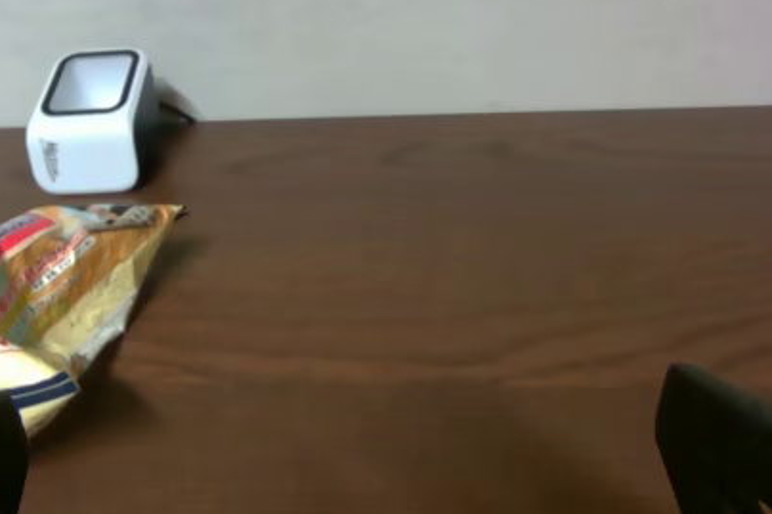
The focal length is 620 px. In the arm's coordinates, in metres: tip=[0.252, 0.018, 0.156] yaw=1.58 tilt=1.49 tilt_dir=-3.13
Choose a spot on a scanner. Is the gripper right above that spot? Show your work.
Scanner: pixel (90, 123)
Where the gripper would land: below the picture
Gap right in the picture ≈ -0.191 m
Gap up in the picture ≈ 0.392 m
Picture right, in the arm's axes = (cos(yaw), sin(yaw)) = (cos(1.58), sin(1.58)) = (-0.009, 1.000)
Picture up, in the arm's axes = (-sin(yaw), cos(yaw)) = (-1.000, -0.009)
Move = gap right * picture right + gap up * picture up = -0.191 * (-0.009, 1.000) + 0.392 * (-1.000, -0.009) = (-0.390, -0.195) m
New position = tip + move = (0.252, 0.018) + (-0.390, -0.195) = (-0.138, -0.177) m
Distance to move = sqrt((-0.390)^2 + (-0.195)^2) = 0.436 m
Lined up (within 0.02 m)? 0.436 >= 0.02, so no
